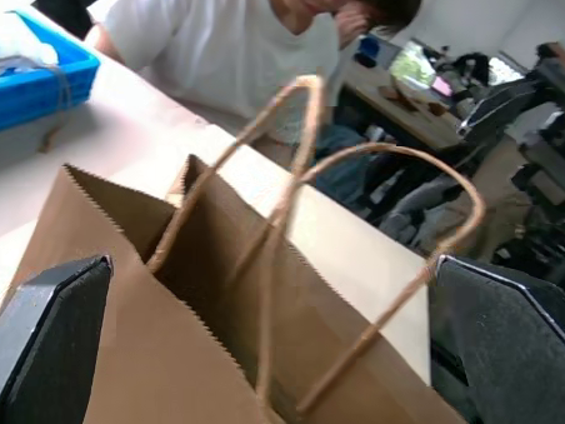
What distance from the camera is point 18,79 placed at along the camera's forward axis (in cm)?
44.0

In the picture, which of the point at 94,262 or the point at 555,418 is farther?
the point at 94,262

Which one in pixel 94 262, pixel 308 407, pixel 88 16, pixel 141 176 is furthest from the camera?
pixel 88 16

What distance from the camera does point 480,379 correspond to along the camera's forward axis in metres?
0.090

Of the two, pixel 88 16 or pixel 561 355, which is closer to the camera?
pixel 561 355

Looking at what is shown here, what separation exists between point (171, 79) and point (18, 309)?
871mm

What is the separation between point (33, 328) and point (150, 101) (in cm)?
68.5

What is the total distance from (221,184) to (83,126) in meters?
0.351

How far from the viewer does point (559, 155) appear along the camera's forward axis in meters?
0.253

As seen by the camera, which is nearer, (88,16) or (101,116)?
(101,116)

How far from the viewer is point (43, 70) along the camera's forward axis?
0.479 metres

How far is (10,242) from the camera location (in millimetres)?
350

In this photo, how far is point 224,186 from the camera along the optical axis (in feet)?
0.840

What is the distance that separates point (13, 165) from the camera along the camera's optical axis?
16.63 inches

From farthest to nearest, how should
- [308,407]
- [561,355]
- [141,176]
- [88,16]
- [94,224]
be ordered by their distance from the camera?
[88,16], [141,176], [308,407], [94,224], [561,355]

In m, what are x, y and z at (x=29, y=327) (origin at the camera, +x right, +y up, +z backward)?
(-0.036, -0.016, -0.065)

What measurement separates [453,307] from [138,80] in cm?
73.6

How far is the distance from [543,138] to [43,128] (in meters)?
0.448

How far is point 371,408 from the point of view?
0.232 metres

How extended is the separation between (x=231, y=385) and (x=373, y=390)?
3.90 inches

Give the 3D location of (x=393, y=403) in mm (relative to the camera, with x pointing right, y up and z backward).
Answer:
(51, -90, -228)

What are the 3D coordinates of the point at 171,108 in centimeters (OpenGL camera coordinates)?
(-16.7, 15.5, -73.8)

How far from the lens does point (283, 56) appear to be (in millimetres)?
940
